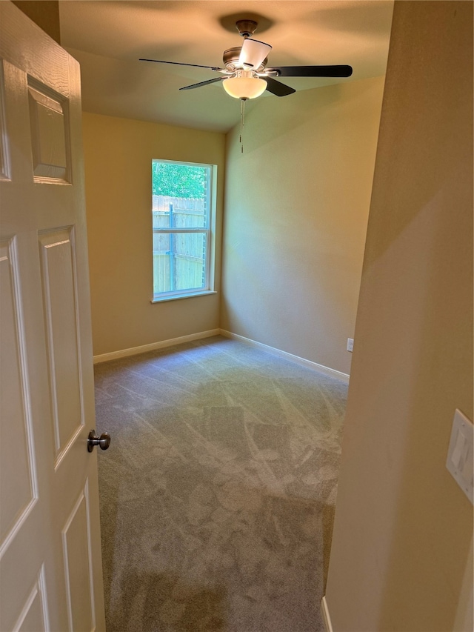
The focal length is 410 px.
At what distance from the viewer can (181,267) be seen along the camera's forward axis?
16.4ft

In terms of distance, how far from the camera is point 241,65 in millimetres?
2475

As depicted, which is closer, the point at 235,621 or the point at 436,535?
the point at 436,535

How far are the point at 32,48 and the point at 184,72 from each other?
3.10 metres

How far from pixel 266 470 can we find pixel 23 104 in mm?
2445

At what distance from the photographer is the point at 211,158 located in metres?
4.81

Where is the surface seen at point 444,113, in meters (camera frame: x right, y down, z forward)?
(0.43, -0.42, 0.87)

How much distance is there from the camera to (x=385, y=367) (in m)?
1.15

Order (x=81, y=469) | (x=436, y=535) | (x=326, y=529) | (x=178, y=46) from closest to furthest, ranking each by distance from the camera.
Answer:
1. (x=436, y=535)
2. (x=81, y=469)
3. (x=326, y=529)
4. (x=178, y=46)

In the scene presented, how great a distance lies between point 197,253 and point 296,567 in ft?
12.4

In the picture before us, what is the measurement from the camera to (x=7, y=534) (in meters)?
0.80

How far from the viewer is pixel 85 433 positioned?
1271 millimetres

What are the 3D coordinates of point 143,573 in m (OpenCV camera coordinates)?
(-0.43, 1.18, 1.91)

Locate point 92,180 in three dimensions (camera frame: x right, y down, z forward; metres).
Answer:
(-1.36, -1.28, 3.92)

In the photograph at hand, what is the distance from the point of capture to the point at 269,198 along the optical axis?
449 centimetres

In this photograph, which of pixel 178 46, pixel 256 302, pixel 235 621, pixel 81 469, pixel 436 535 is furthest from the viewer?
pixel 256 302

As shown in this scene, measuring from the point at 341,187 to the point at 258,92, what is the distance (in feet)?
5.00

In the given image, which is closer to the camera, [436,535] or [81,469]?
[436,535]

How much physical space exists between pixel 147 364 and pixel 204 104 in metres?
2.69

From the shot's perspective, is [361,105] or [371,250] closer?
[371,250]

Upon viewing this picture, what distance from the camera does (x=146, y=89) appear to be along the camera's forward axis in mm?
3643

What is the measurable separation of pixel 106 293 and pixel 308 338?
217cm

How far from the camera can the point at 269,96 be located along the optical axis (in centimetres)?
423
